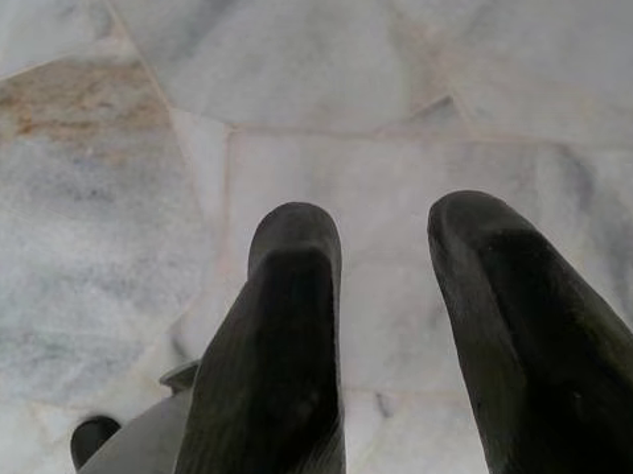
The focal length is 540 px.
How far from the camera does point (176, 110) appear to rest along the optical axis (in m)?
0.68

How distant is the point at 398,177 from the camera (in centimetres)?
66.7

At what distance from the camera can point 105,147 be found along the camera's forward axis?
68.1cm

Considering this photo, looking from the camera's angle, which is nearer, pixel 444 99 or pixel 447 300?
pixel 447 300

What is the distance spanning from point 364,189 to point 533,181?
21.4 cm

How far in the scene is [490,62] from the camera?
671mm

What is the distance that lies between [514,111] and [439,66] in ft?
0.37

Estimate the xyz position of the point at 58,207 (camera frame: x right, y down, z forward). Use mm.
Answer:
(-325, -37, 681)

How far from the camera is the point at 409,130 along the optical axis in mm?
669

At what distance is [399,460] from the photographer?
2.149 ft

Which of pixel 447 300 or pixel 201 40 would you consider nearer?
pixel 447 300

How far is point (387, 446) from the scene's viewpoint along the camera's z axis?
25.84 inches

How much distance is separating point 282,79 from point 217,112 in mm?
92

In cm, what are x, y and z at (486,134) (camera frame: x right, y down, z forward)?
(21.7, -13.0, 66.7)

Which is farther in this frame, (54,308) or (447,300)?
(54,308)

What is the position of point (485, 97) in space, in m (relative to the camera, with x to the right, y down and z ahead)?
(0.216, -0.178, 0.669)

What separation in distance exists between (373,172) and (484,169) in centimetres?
14.0

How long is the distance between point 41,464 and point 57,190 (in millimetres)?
339

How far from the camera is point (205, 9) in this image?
0.68 m

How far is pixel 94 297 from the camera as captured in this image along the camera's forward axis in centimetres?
67.4

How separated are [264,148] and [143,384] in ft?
1.08
